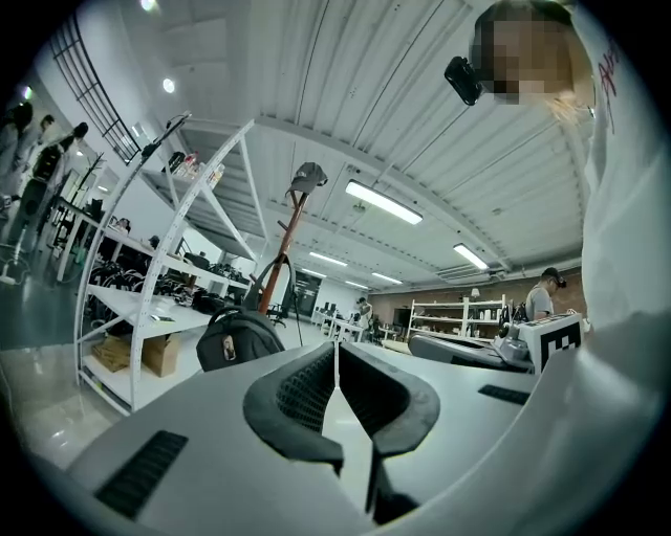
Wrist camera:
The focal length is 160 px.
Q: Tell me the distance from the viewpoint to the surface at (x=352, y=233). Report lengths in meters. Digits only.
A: 3.67
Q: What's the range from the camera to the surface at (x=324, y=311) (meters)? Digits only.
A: 5.12
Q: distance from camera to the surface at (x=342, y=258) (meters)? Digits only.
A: 4.88
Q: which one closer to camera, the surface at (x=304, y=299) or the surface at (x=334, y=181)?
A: surface at (x=334, y=181)
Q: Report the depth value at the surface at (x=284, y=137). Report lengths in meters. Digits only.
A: 1.51
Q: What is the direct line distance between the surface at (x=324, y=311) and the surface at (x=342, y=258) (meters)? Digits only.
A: 1.86
